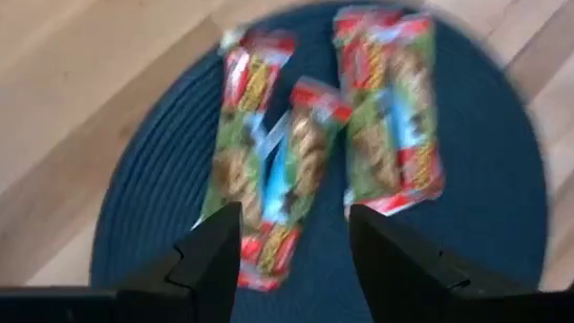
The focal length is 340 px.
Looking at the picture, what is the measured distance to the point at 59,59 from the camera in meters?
0.179

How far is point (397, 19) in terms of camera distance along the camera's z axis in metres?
0.243

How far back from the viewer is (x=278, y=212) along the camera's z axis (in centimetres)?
21.5

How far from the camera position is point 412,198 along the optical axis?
25.9cm

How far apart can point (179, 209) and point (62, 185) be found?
0.220 feet

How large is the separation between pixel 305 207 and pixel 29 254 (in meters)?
0.164

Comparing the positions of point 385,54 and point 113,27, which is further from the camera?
point 385,54

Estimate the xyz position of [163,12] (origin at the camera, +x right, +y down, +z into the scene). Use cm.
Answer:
(-7.3, -8.8, 19.5)

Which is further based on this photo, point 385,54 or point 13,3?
point 385,54

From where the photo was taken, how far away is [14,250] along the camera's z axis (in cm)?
18.1

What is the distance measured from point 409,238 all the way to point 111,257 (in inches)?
7.22

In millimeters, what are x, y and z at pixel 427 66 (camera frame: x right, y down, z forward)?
(100, -68, 246)

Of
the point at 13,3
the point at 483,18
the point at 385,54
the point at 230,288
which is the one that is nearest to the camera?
the point at 230,288

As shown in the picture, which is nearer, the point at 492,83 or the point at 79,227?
the point at 79,227

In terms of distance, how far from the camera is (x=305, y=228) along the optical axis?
0.242 metres

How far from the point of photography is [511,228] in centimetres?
31.7

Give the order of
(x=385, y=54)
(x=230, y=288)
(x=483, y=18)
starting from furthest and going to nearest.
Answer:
(x=483, y=18) → (x=385, y=54) → (x=230, y=288)

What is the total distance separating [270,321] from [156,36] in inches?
8.02

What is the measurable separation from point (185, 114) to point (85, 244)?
0.318 ft

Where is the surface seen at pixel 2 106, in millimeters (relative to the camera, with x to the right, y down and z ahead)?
(-151, -29, 172)

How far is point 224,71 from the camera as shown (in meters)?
0.210

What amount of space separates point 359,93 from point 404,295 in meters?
0.168

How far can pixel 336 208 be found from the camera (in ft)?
0.816
